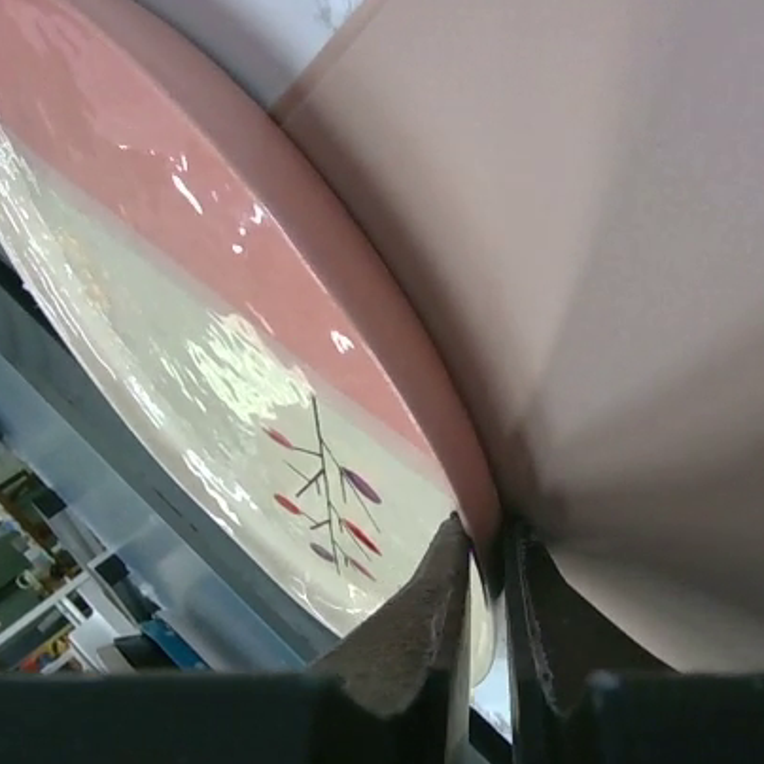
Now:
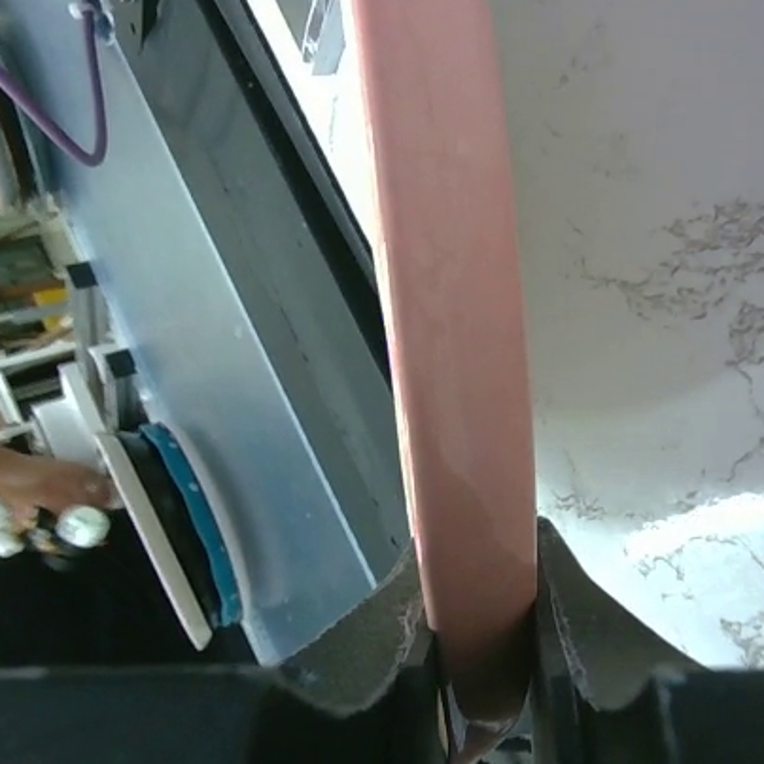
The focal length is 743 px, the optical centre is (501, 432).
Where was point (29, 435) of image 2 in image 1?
[72, 662]
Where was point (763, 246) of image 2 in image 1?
hidden
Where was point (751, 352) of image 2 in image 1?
hidden
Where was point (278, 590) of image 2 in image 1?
hidden
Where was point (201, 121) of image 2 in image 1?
[25, 349]
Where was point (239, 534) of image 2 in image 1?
hidden
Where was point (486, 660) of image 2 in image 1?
moved
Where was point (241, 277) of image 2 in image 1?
[122, 471]
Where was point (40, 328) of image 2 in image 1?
hidden
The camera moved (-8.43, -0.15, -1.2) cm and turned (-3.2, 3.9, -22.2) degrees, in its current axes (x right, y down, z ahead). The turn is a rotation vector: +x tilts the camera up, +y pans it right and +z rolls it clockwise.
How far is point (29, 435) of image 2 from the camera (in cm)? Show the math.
In image 1: (72, 662)
Lens distortion: small
With the camera's turn undone = (72, 662) rotated by (3.2, -3.9, 22.2) degrees = (-43, 433)
Disparity in x = -43 - 29 = -72 px
Pixels from centre = -43 - 501 = -544 px
Depth = (focal length * move right - pixels from centre * move ahead) / disparity = (743 * (-8.43) - (-544) * (-1.2)) / (-72) = (-6263.49 - 652.8) / (-72) = -6916.29 / (-72) = 96.1 cm
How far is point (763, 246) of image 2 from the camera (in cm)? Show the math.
In image 1: hidden, so can't triangulate
Depth by eye ~ 15.6 cm
